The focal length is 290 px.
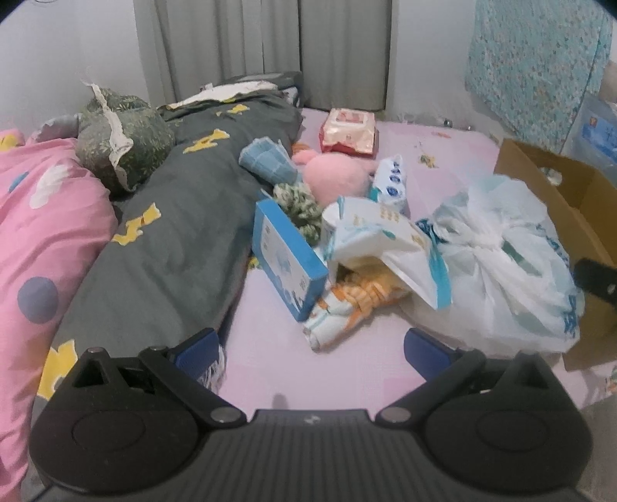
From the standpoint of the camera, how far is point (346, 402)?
231 millimetres

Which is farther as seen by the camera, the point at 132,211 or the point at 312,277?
the point at 132,211

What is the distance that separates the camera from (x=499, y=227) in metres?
0.251

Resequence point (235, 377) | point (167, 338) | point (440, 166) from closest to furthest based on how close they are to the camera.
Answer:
point (167, 338) → point (235, 377) → point (440, 166)

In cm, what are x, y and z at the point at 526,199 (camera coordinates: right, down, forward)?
(25.1, -7.2, 26.1)

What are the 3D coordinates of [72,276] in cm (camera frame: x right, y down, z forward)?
(-25.9, 1.6, 23.3)

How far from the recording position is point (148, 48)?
1710 millimetres

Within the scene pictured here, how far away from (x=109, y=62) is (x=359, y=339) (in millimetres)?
2979

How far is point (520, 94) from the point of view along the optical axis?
1.082 meters

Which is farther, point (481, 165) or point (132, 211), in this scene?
point (481, 165)

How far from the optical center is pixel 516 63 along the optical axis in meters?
1.021

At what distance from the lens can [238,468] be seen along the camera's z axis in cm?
4.0

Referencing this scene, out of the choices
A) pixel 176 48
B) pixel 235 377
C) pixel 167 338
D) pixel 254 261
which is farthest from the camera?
pixel 176 48

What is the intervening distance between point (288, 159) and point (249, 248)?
164 mm

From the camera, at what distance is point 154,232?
288mm

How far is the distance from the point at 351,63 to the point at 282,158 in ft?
7.114

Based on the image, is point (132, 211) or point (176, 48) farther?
point (176, 48)

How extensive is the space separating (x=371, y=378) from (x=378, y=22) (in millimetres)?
2498

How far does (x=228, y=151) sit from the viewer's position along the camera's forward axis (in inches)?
16.10

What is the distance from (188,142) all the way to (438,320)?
1.602 feet

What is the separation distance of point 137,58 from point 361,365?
2.808 metres

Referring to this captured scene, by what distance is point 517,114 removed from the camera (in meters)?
1.170

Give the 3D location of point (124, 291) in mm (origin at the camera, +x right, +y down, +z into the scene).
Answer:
(-180, 29, 236)
